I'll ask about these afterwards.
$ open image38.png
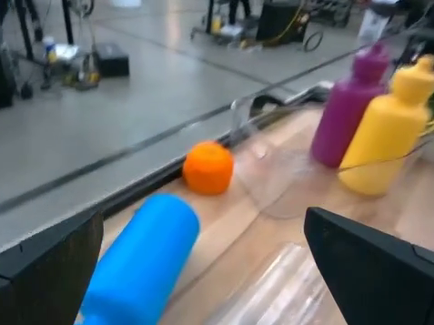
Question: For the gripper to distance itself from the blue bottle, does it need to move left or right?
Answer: Right.

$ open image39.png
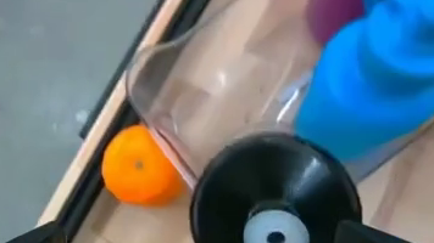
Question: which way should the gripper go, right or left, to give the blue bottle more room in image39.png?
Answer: Left.

